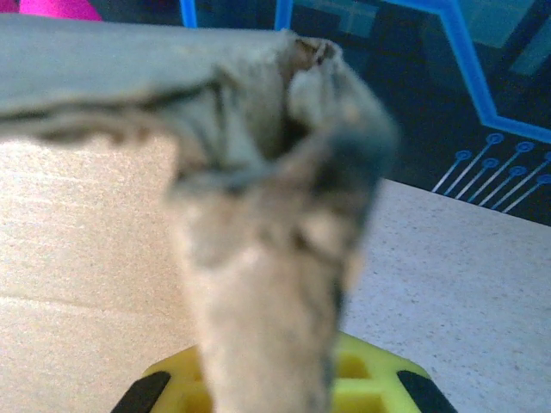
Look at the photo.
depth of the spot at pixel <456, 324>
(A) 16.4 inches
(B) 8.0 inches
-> A
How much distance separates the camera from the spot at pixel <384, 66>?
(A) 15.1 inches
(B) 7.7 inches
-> A
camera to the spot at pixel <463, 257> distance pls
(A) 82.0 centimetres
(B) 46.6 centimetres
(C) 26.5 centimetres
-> B
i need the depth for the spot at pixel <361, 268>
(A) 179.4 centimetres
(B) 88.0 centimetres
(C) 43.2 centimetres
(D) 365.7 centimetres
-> C
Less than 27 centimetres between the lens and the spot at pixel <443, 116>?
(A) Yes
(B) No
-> B
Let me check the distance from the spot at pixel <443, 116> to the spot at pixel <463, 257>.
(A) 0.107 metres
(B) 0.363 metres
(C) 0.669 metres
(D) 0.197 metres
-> D
